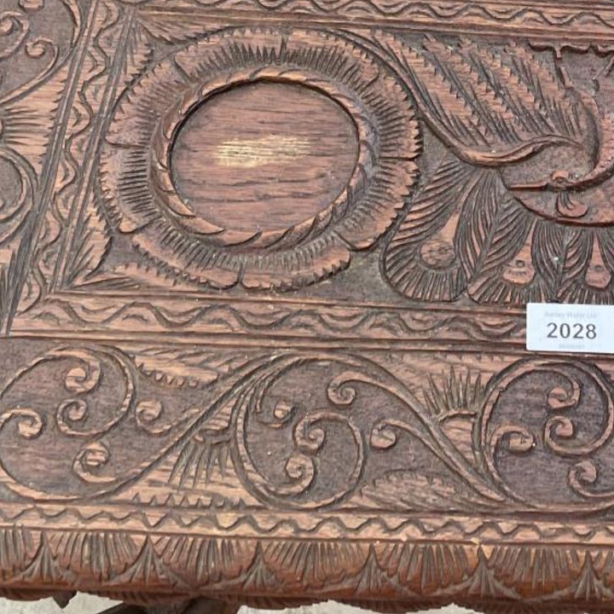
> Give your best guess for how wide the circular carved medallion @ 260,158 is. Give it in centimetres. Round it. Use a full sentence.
The circular carved medallion @ 260,158 measures 15 cm across.
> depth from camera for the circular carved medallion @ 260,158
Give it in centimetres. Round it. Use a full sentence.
The circular carved medallion @ 260,158 is at a depth of 69 cm.
